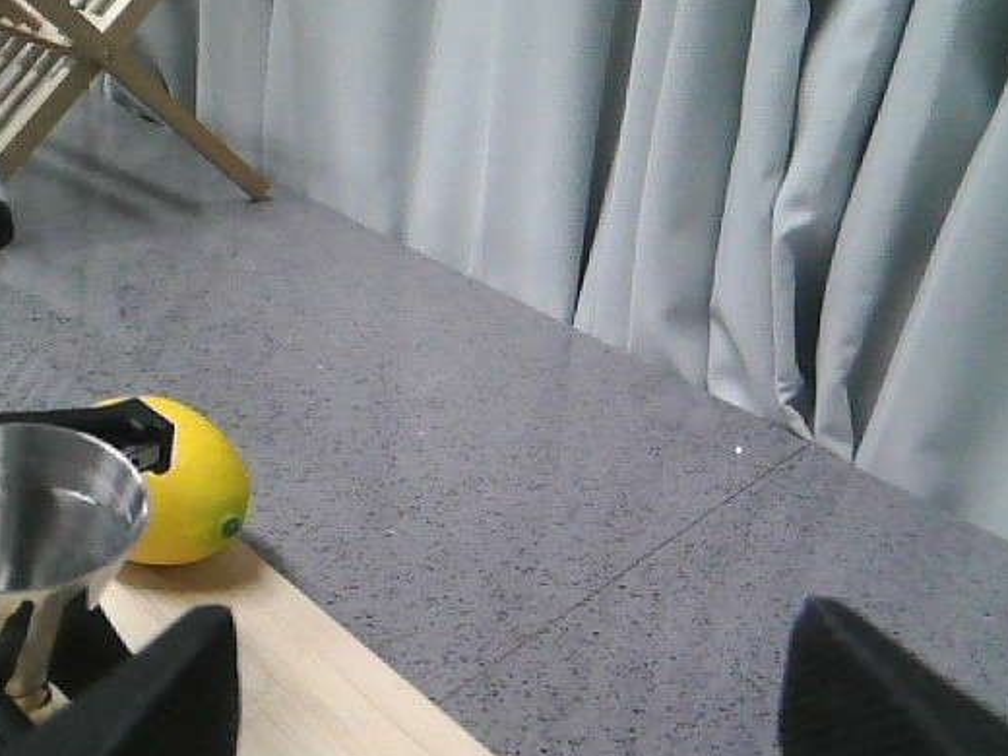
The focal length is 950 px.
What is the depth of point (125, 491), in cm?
20.3
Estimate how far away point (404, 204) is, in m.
0.812
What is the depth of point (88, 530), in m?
0.205
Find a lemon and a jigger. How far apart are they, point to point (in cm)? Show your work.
Lemon: pixel (200, 499), depth ≈ 36.2 cm
Jigger: pixel (24, 516), depth ≈ 20.5 cm
Difference across the image ≈ 2.0 cm
Depth difference = 36.2 - 20.5 = 15.7 cm
Straight-line distance = √(difference across the image² + depth difference²) = √(2.0² + 15.7²) = 15.8 cm
